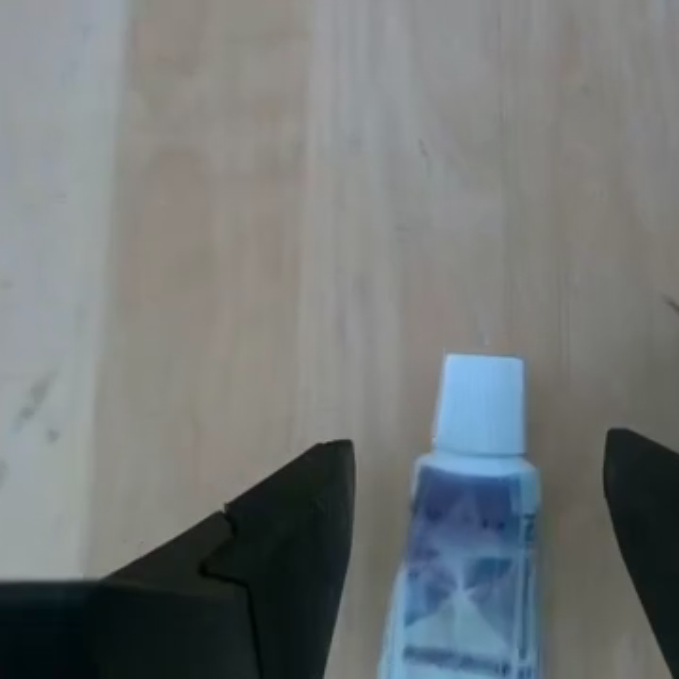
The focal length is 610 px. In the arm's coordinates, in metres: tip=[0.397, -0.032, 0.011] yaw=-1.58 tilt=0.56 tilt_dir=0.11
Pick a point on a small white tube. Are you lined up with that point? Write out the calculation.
Small white tube: pixel (474, 510)
Where the gripper would land: (476, 452)
Error right in the image ≈ -0.001 m
Error up in the image ≈ -0.010 m
Image right, in the arm's axes = (cos(yaw), sin(yaw)) = (cos(-1.58), sin(-1.58)) = (-0.009, -1.000)
Image up, in the arm's axes = (-sin(yaw), cos(yaw)) = (1.000, -0.009)
Move = error right · image right + error up · image up = -0.001 · (-0.009, -1.000) + (-0.010) · (1.000, -0.009) = (-0.010, 0.001) m
Goal = tip + move = (0.397, -0.032) + (-0.010, 0.001) = (0.387, -0.031) m
Length of the move = √((-0.010)² + 0.001²) = 0.010 m
Lined up (within 0.02 m)? 0.010 < 0.02, so yes
